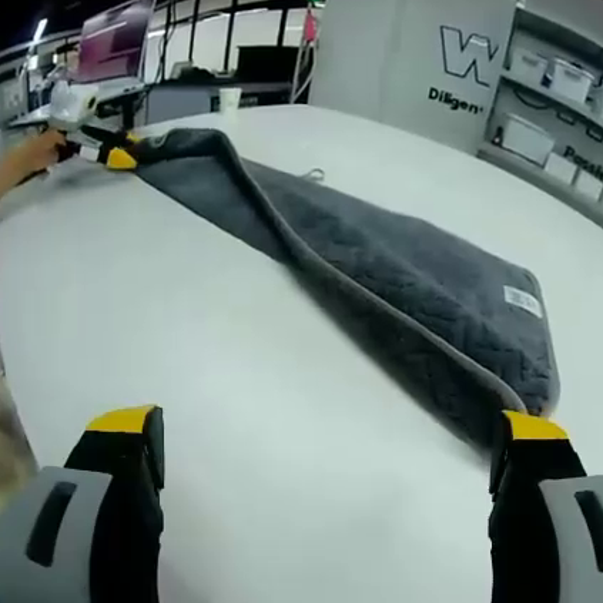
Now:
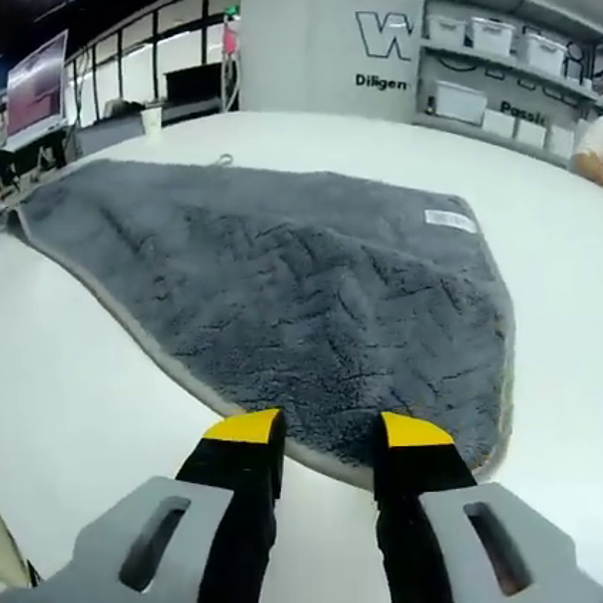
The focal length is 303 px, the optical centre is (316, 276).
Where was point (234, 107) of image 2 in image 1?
[304, 95]
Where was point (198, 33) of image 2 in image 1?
[278, 13]
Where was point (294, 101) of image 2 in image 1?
[364, 102]
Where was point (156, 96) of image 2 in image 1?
[225, 67]
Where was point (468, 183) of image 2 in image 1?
[537, 252]
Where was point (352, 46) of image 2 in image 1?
[432, 58]
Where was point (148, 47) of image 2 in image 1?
[225, 17]
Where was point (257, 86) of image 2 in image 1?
[330, 79]
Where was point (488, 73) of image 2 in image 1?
[559, 115]
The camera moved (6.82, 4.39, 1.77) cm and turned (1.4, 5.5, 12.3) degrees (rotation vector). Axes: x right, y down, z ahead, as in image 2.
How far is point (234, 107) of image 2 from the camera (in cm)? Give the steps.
Match in image 1: (304, 95)
Lens distortion: too large to triangulate
Estimated depth ~ 255.0 cm
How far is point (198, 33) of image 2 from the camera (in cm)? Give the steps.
Match in image 1: (278, 13)
Lens distortion: too large to triangulate
Estimated depth ~ 278.9 cm
